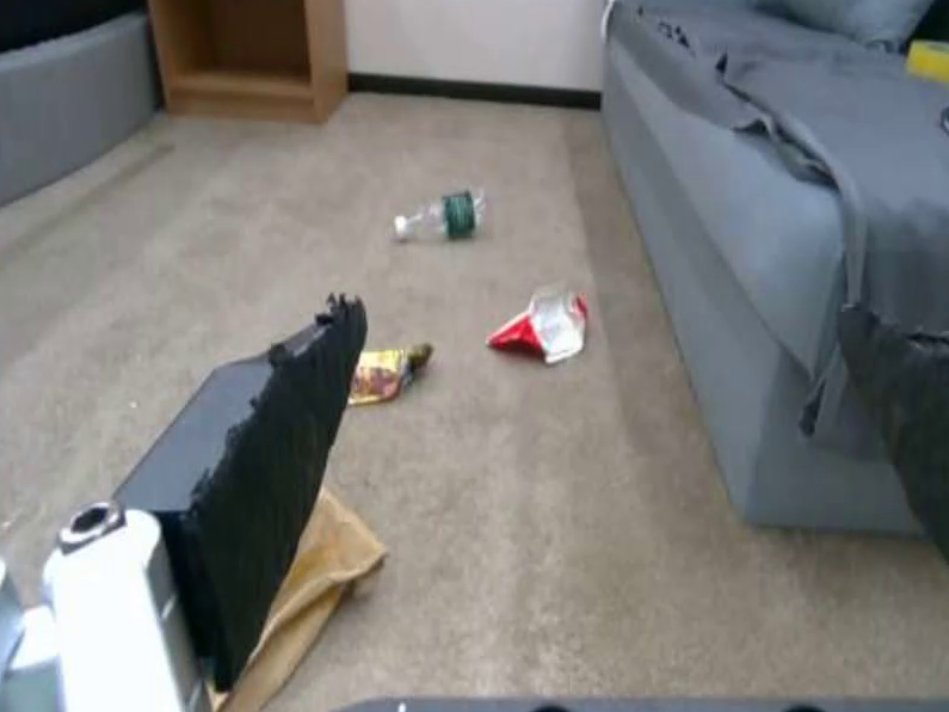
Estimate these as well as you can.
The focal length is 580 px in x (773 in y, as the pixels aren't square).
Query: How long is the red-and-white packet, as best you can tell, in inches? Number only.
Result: 5.0
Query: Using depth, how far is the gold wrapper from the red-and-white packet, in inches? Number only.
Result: 8.9
